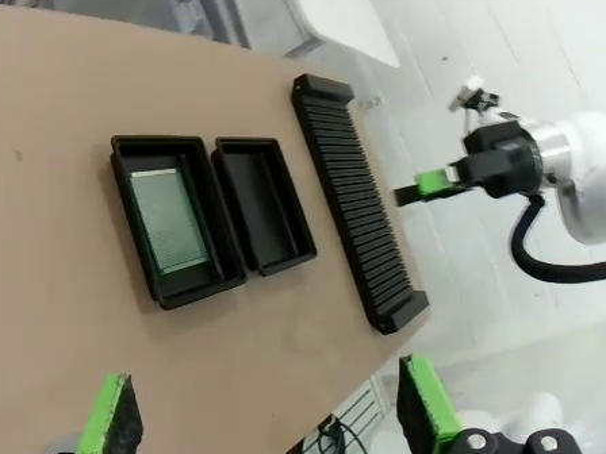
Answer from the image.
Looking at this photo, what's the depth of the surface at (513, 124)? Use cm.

55.2 cm.

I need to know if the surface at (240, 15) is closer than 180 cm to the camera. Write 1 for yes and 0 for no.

0

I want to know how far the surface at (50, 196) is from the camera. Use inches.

16.9 in.

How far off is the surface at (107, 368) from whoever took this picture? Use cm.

42.3 cm.

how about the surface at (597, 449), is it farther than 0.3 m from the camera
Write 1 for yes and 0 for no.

1

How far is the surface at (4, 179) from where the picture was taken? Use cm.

39.2 cm.

